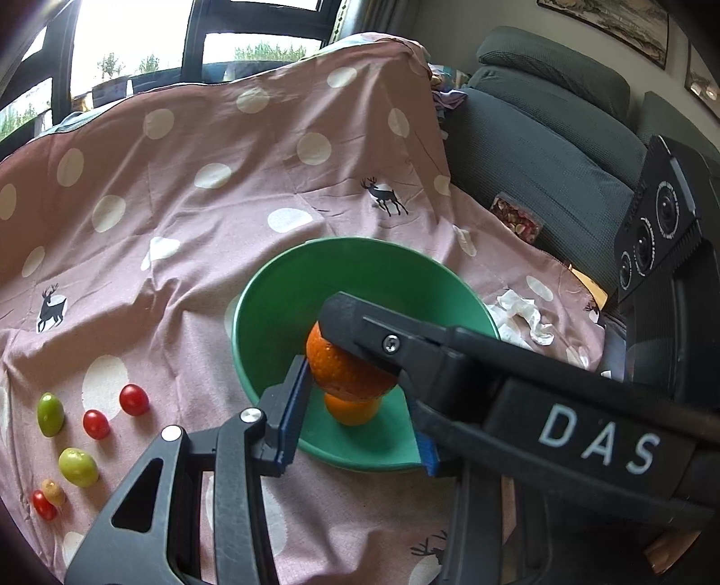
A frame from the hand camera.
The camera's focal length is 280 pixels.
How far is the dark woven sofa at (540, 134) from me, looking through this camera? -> The distance between the lens and the dark woven sofa at (540, 134) is 533 mm.
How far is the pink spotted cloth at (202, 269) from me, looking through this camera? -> The distance between the lens and the pink spotted cloth at (202, 269) is 277 mm.
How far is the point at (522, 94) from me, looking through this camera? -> The distance between the lens and the point at (522, 94) is 570 mm.
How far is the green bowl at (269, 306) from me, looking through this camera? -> The distance between the lens and the green bowl at (269, 306) is 222 mm.
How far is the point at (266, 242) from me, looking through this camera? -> The distance between the lens and the point at (266, 242) is 333 mm.
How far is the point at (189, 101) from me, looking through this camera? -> The distance between the lens and the point at (189, 101) is 364 mm.
